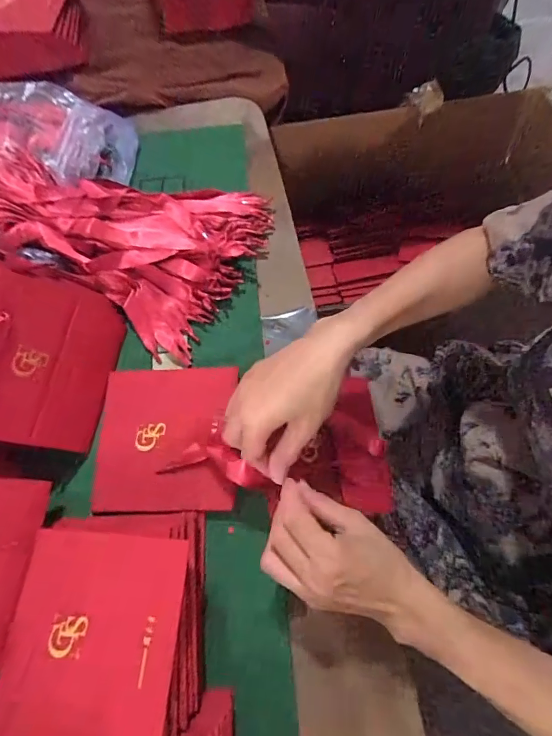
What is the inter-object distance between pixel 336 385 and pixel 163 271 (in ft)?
0.859

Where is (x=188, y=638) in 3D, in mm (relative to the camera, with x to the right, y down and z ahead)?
(-68, 210, 353)

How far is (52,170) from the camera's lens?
0.501 m

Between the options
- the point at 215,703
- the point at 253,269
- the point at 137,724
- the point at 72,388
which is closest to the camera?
the point at 137,724

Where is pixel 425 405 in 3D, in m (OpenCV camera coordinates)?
(0.203, 0.048, 0.559)

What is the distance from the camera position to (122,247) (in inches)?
18.75

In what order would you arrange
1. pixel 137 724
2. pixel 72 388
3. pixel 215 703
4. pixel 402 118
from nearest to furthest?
pixel 137 724 → pixel 215 703 → pixel 72 388 → pixel 402 118

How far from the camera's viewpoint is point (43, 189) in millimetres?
473

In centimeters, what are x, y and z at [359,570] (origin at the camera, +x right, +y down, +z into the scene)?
(6.1, 14.4, 31.3)

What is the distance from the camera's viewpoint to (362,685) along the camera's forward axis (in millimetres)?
384

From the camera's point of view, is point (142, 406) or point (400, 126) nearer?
point (142, 406)

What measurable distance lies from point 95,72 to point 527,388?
73.8 centimetres

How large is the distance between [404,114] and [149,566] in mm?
746

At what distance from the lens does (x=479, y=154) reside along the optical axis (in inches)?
30.20

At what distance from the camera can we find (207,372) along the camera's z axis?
1.470 feet

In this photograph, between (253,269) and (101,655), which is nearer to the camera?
(101,655)

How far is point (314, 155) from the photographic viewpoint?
2.318 feet

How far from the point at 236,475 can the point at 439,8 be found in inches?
32.39

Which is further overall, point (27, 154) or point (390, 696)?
point (27, 154)

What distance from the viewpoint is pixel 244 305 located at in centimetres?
48.4

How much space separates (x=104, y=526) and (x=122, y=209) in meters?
0.342

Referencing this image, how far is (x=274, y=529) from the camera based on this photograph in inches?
13.15

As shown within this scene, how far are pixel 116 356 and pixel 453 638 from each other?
411 millimetres
